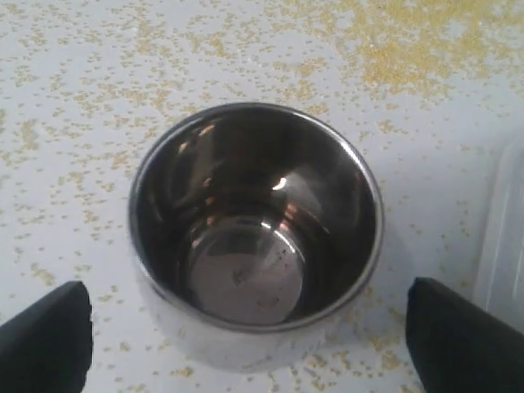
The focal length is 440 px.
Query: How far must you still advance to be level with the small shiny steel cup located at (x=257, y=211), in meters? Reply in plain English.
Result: Moving straight along its axis, the tool tip reaches the level of the small shiny steel cup located at (x=257, y=211) after 0.066 m.
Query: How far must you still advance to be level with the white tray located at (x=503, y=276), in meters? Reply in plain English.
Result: Moving straight along its axis, the tool tip reaches the level of the white tray located at (x=503, y=276) after 0.058 m.
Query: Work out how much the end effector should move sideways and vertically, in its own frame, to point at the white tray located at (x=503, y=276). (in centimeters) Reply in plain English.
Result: Aligning the claw with the white tray located at (x=503, y=276) in the tool frame takes 10.5 cm to the right and 2.4 cm down.
